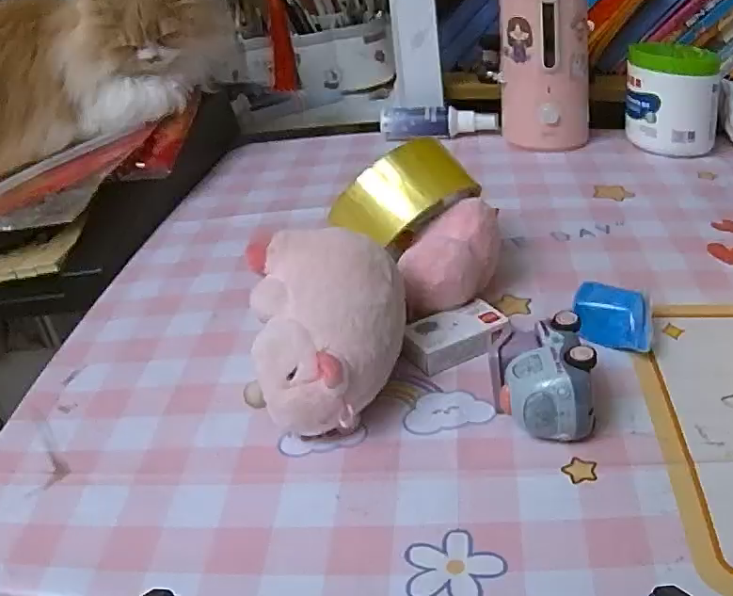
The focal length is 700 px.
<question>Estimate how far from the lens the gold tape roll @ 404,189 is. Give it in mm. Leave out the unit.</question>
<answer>418</answer>
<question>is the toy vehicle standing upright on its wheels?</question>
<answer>No, it's tipped over with its wheels off the table.</answer>
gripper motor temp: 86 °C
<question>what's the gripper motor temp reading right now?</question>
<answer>86 °C</answer>
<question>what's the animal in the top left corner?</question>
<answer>It's an orange and white cat.</answer>
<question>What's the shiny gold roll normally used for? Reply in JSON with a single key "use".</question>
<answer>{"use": "sticking or sealing things, as tape"}</answer>
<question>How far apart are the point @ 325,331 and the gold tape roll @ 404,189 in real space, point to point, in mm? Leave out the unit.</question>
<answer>129</answer>
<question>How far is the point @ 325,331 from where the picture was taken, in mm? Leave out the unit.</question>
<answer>326</answer>
